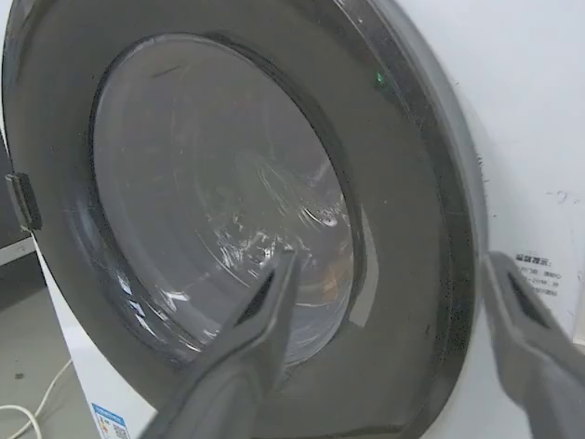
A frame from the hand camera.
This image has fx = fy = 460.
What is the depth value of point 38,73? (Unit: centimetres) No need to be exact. 45 cm
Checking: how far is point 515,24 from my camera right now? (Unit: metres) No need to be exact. 0.23 m
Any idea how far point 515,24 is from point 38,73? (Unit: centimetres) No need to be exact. 41 cm
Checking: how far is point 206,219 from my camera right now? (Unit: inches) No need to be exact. 19 in
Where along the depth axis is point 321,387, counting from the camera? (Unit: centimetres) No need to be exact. 37 cm
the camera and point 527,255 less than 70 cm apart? yes
